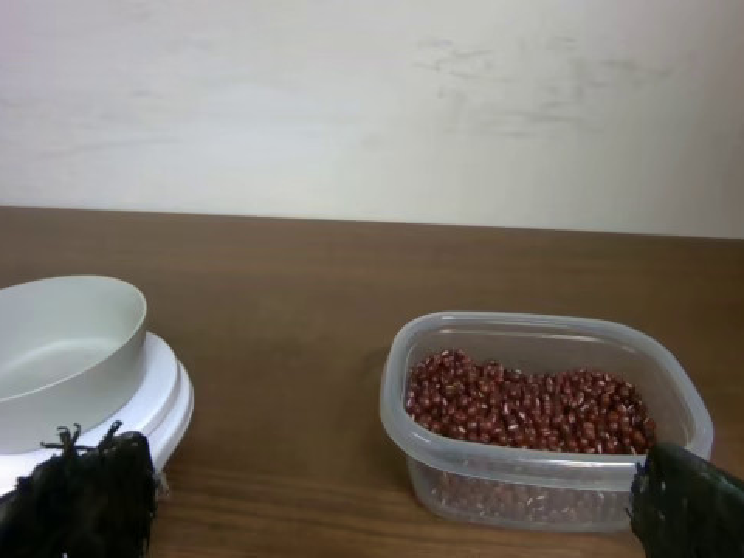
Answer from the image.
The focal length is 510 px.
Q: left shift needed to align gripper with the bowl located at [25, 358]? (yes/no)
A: yes
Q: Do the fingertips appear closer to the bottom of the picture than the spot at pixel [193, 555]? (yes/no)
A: no
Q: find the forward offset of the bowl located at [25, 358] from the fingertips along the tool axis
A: 19 centimetres
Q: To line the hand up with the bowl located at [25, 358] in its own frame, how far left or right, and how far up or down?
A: 24 centimetres to the left; 11 centimetres down
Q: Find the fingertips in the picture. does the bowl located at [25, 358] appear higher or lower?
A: higher
